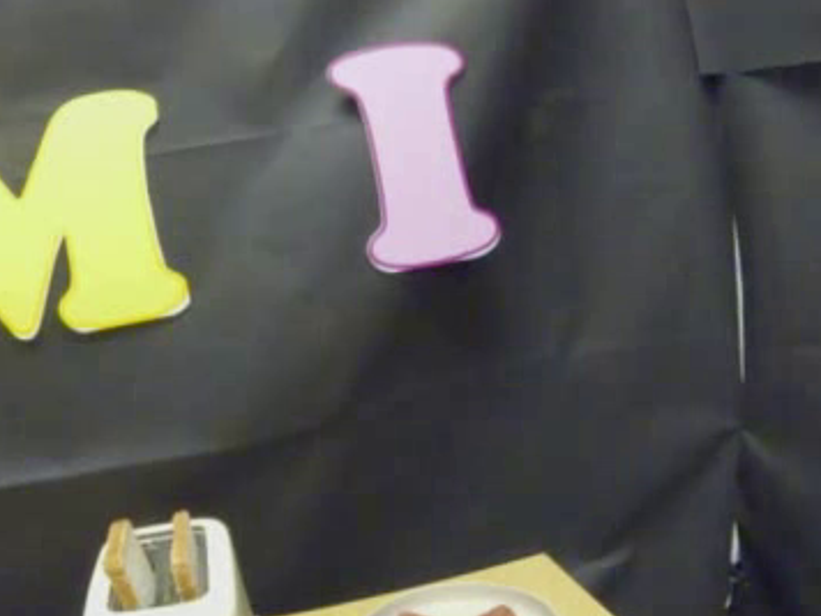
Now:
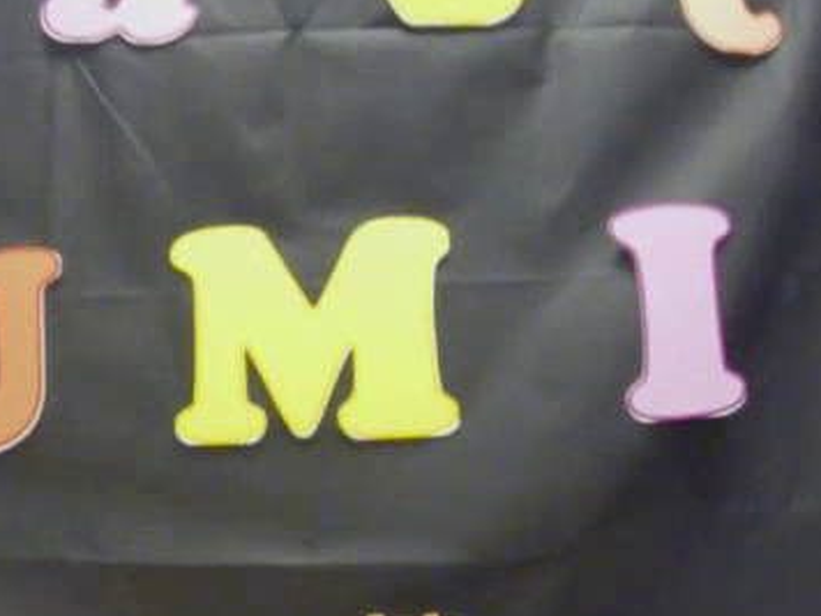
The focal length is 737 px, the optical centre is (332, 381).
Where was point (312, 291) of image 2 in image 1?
[14, 182]
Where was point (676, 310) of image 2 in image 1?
[411, 152]
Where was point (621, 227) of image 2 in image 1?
[341, 72]
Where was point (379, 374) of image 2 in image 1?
[96, 259]
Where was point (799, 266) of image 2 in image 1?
[546, 100]
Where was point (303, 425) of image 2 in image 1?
[25, 326]
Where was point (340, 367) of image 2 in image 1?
[54, 258]
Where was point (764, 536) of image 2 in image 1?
[548, 386]
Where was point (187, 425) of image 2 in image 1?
out of view
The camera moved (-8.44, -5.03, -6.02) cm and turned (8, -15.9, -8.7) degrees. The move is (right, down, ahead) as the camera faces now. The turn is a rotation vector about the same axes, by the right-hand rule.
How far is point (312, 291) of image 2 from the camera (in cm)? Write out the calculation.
In image 1: (14, 182)
Lens distortion: too large to triangulate
Estimated depth ≈ 93.4 cm
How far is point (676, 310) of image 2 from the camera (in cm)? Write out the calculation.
In image 1: (411, 152)
Lens distortion: too large to triangulate
Estimated depth ≈ 87.9 cm
